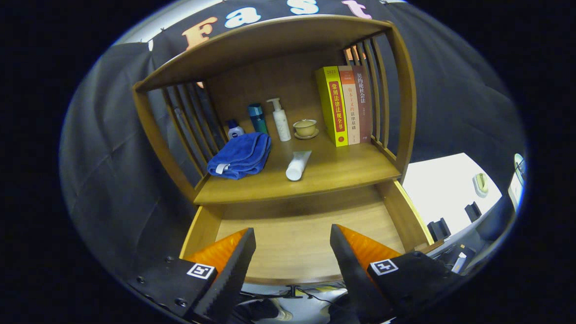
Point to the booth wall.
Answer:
(106, 146)

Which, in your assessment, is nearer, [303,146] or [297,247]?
[297,247]

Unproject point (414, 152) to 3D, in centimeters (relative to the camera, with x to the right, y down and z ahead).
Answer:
(105.4, -10.4, 103.5)

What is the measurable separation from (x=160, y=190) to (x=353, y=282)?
806 mm

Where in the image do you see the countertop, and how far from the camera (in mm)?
(336, 173), 357 mm

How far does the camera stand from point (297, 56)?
43.6 cm

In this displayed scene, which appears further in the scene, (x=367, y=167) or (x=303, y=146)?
(x=303, y=146)

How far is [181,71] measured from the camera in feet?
0.835

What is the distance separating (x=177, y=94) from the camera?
343 millimetres

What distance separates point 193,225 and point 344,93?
0.545 m

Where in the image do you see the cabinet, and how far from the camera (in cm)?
[287, 180], 37.3 cm

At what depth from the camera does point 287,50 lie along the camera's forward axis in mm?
363

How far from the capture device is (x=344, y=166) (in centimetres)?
37.7

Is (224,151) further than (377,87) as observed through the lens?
Yes

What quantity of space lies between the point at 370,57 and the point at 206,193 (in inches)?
23.53

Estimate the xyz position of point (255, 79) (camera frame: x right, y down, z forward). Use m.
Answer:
(-0.116, -0.336, 0.495)

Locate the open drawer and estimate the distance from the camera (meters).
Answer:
(297,239), 0.351 meters

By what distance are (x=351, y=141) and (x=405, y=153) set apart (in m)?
0.203

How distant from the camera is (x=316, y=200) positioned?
17.92 inches

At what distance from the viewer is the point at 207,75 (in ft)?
1.366

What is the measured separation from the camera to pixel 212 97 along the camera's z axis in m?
0.533
